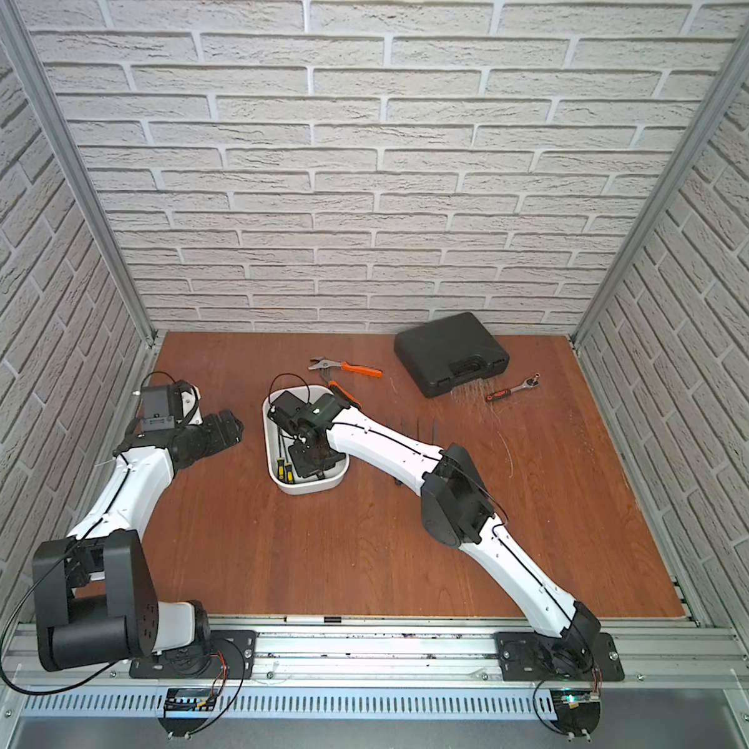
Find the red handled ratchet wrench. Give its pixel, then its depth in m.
(531, 382), 1.115 m
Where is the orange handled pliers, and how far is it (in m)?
(324, 362), 1.161 m
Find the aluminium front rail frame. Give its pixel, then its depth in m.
(677, 688), 0.763 m
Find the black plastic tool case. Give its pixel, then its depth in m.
(465, 349), 1.148 m
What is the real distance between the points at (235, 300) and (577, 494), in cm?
92.5
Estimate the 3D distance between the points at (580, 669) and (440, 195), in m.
0.887
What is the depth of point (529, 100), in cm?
82.0
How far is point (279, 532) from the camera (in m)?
0.891
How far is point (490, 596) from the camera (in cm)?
82.1
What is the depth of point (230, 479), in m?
0.964
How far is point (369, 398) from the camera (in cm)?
110.5
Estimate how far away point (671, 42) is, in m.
0.753
